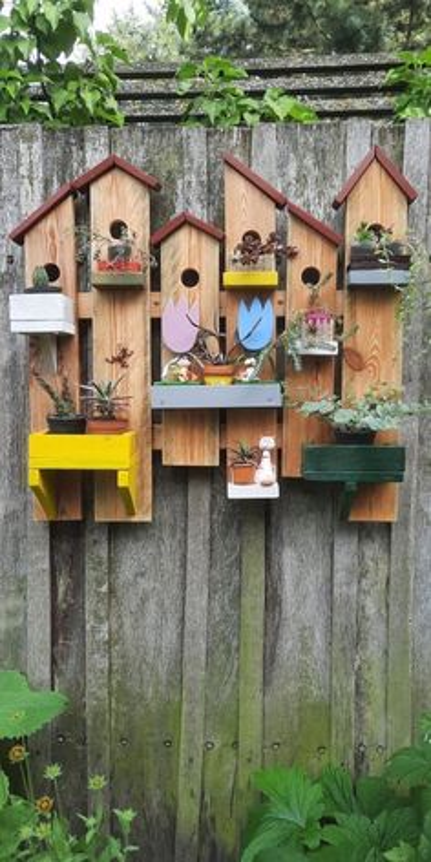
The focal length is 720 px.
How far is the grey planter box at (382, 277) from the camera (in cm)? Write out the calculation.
Opposite edges: (346, 276), (409, 277)
Actual size ~ 16.7 cm
Size in the image = sqrt((409 - 346)**2 + (277 - 276)**2) = 63 px
Depth = focal length * actual size / size in the image = 720 * 16.7 / 63 = 190.9 cm
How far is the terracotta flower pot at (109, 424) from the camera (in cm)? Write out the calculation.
Opposite edges: (86, 426), (128, 426)
Actual size ~ 11.6 cm
Size in the image = 128 - 86 = 42 px
Depth = focal length * actual size / size in the image = 720 * 11.6 / 42 = 198.9 cm
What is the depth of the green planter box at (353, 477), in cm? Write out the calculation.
Opposite edges: (301, 476), (403, 476)
Actual size ~ 27.5 cm
Size in the image = 403 - 301 = 102 px
Depth = focal length * actual size / size in the image = 720 * 27.5 / 102 = 194.1 cm
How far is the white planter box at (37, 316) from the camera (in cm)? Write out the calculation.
Opposite edges: (9, 313), (74, 313)
Actual size ~ 17.9 cm
Size in the image = 74 - 9 = 65 px
Depth = focal length * actual size / size in the image = 720 * 17.9 / 65 = 198.3 cm
